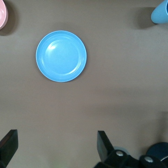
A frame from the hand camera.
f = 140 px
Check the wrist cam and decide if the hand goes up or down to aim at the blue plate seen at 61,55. up
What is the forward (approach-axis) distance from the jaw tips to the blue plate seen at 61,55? ~401 millimeters
